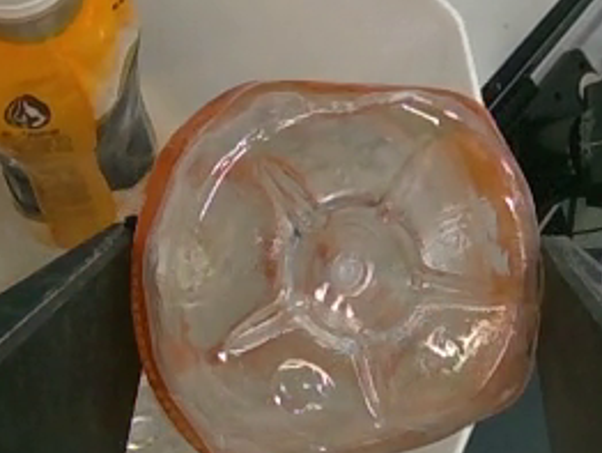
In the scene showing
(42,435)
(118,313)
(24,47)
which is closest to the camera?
(42,435)

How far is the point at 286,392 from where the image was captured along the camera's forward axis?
0.137m

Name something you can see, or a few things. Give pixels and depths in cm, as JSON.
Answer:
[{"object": "blue-capped orange bottle", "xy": [31, 35], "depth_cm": 24.4}]

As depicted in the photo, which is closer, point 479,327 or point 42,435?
point 42,435

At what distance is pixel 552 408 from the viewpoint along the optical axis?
5.20 inches

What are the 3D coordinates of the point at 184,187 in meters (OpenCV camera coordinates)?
(-0.017, -0.006, 0.140)

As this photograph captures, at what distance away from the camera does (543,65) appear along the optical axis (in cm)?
66.3

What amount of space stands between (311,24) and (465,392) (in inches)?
6.94

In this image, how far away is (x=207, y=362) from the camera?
136 mm

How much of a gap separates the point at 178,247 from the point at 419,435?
0.046 meters

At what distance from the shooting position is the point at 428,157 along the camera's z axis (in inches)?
5.67

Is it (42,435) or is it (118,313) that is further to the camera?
(118,313)

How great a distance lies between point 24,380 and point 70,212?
0.827ft

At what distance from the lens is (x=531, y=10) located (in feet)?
2.202

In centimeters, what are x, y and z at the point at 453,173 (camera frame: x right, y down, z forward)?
(2.5, -0.9, 14.3)

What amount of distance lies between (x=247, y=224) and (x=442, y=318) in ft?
0.110

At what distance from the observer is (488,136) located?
0.477 ft

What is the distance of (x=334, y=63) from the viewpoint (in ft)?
0.971
